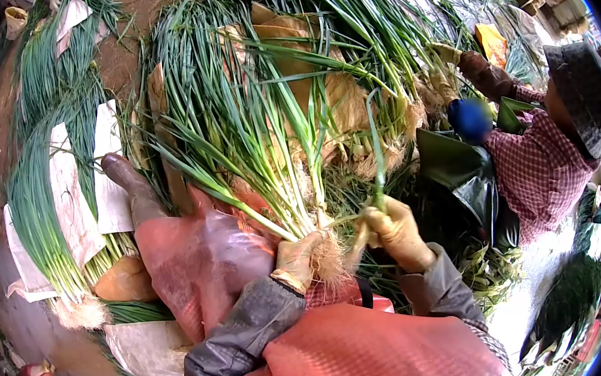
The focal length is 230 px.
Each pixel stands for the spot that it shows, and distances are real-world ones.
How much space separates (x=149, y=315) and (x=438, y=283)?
852mm

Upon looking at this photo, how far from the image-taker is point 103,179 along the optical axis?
606mm

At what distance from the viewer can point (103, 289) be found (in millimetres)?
541

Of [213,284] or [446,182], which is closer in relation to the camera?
[213,284]

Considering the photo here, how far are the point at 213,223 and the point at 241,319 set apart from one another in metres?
0.172

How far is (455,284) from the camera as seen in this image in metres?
0.283

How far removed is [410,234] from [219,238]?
0.990 ft

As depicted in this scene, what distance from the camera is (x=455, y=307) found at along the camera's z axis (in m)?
0.270

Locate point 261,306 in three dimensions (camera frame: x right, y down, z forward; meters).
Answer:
(-0.057, 0.178, 0.309)

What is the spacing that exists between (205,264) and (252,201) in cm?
27.1

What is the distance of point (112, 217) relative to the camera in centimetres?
61.4

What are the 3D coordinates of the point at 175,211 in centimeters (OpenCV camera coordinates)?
(-40.0, 7.4, 65.8)

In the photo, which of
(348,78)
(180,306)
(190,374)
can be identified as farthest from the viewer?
(348,78)

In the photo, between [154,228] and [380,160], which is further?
[154,228]

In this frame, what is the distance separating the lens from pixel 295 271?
0.346 m

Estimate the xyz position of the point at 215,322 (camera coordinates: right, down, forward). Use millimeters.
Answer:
(-148, 240, 339)

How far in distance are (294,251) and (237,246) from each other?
3.88 inches

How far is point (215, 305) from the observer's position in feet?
1.129

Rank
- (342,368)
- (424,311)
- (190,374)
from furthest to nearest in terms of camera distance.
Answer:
(424,311)
(190,374)
(342,368)

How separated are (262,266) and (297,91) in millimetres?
487

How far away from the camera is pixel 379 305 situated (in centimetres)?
40.8

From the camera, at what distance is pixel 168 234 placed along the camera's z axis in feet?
1.426

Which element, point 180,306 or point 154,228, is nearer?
point 180,306
